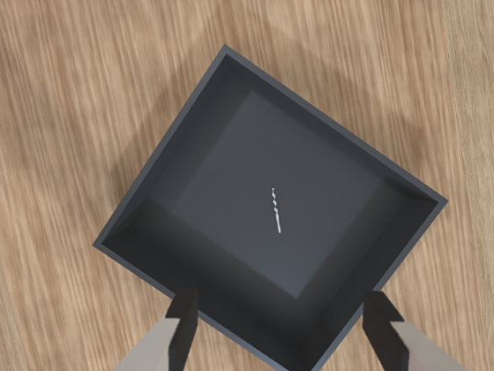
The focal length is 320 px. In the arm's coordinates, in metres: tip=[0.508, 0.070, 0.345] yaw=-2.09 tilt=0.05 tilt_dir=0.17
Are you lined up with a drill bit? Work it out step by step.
Drill bit: at (276, 212)
Spot straight below the gripper: (273, 200)
Offset right in the picture ≈ 0.004 m
Offset up in the picture ≈ -0.014 m
Picture right, in the arm's axes = (cos(yaw), sin(yaw)) = (cos(-2.09), sin(-2.09)) = (-0.496, -0.868)
Picture up, in the arm's axes = (-sin(yaw), cos(yaw)) = (0.868, -0.496)
Move = offset right × picture right + offset up × picture up = 0.004 × (-0.496, -0.868) + (-0.014) × (0.868, -0.496) = (-0.014, 0.003) m
New position = tip + move = (0.508, 0.070) + (-0.014, 0.003) = (0.494, 0.073) m
Distance to move = √((-0.014)² + 0.003²) = 0.014 m
Lined up (within 0.02 m)? 0.014 < 0.02, so yes
